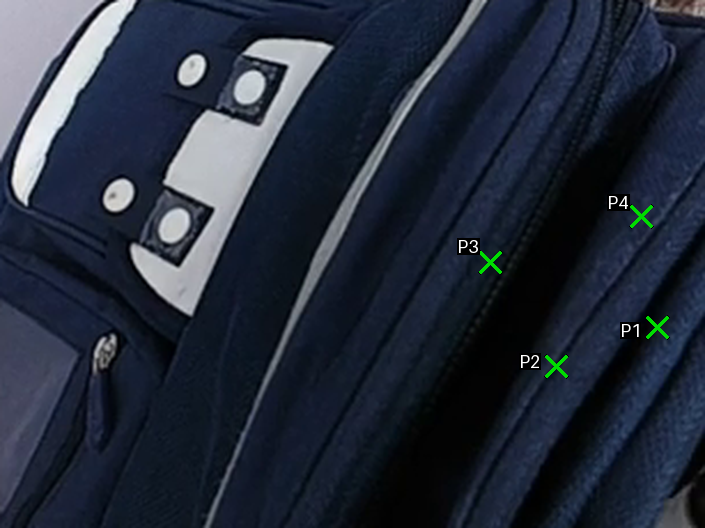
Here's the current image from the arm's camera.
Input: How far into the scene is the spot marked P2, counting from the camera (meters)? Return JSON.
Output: {"result_m": 0.087}
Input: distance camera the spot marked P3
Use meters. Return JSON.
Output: {"result_m": 0.101}
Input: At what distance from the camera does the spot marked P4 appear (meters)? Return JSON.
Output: {"result_m": 0.089}
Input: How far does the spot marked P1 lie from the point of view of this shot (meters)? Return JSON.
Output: {"result_m": 0.086}
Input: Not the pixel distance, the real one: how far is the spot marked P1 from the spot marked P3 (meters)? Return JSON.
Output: {"result_m": 0.024}
